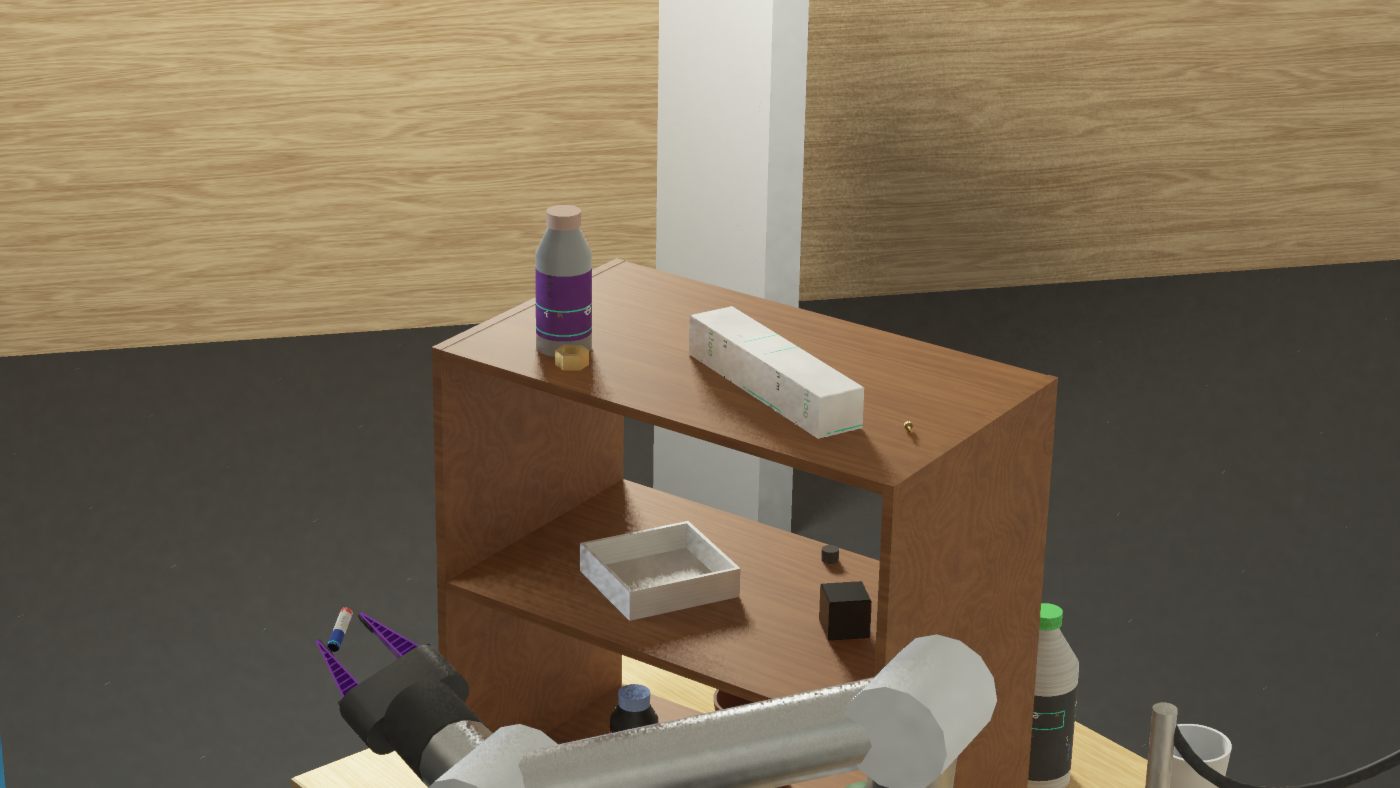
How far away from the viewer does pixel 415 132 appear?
5.898 metres

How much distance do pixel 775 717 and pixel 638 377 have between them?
420mm

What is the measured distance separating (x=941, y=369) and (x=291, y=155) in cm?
357.7

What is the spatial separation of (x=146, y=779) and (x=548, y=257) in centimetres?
218.3

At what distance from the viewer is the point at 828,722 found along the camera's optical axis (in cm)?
212.0

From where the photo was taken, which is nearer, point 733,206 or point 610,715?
point 610,715

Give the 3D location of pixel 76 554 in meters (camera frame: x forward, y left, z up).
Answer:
(5.072, 1.116, -0.287)

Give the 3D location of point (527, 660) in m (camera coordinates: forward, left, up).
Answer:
(2.729, 0.166, -0.257)

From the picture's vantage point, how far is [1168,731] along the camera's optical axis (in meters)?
2.311

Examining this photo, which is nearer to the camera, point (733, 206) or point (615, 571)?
point (615, 571)

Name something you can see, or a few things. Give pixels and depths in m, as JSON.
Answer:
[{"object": "nut", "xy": [572, 357], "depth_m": 2.450}, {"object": "battery", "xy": [340, 629], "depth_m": 2.400}]

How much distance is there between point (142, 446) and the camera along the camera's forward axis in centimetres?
549.7

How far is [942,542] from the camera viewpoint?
2.349 metres

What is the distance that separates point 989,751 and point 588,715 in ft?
1.540

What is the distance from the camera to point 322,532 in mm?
5170

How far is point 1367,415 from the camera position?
18.822ft

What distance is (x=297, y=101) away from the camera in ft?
19.076

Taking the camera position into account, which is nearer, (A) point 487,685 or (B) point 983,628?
(B) point 983,628
